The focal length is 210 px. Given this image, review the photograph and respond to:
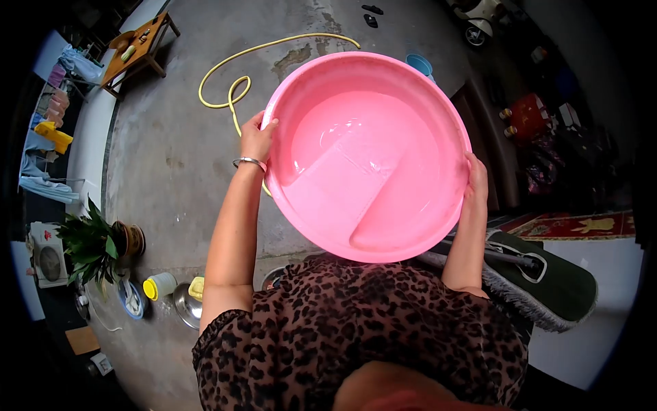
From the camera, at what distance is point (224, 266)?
0.29 metres

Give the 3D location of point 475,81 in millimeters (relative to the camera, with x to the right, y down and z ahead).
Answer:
(1086, -841, 1109)

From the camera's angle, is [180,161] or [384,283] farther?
[180,161]

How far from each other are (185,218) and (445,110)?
184.5cm

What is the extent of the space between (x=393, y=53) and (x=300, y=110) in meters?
1.90

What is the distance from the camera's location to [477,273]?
34.0 centimetres

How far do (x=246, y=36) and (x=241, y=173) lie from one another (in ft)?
7.73

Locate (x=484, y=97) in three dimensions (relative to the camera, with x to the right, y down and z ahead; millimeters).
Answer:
(1110, -687, 1072)

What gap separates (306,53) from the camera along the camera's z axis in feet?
5.67

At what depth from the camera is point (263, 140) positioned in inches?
13.46

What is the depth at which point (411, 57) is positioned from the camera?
1.39 m

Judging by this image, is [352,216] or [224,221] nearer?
[224,221]

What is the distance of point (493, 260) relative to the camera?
0.57 metres

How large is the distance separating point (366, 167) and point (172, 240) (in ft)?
5.80

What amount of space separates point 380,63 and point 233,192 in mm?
476

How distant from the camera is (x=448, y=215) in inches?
16.69

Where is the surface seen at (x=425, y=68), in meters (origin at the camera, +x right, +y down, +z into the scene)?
(0.812, -1.060, 1.411)

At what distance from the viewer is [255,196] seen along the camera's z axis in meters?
0.35

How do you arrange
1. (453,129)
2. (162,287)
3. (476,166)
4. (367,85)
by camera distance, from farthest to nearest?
(162,287) → (367,85) → (453,129) → (476,166)

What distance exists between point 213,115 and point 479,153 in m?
2.26

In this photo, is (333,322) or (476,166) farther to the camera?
(476,166)

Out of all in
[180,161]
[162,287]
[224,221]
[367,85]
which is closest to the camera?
[224,221]

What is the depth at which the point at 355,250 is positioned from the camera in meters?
0.39
